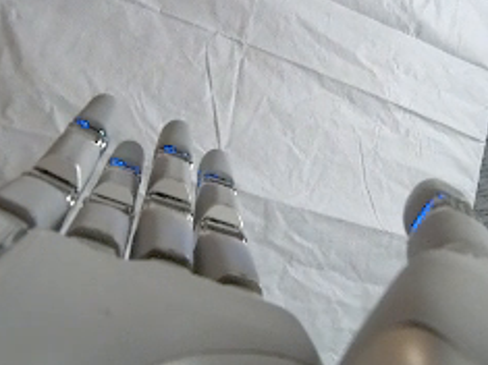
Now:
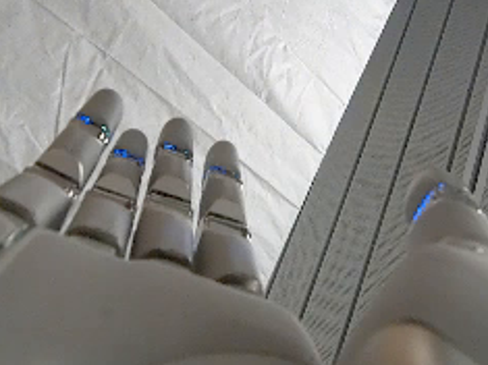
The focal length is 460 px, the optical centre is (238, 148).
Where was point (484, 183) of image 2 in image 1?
out of view
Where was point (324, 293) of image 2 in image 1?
out of view
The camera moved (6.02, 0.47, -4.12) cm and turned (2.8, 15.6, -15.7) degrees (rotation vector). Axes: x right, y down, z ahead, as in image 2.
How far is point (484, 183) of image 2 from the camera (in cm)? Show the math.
Match in image 1: out of view, so can't triangulate
Depth ≈ 152.3 cm
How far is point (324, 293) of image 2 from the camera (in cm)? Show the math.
Match in image 1: out of view, so can't triangulate
Depth ≈ 167.1 cm
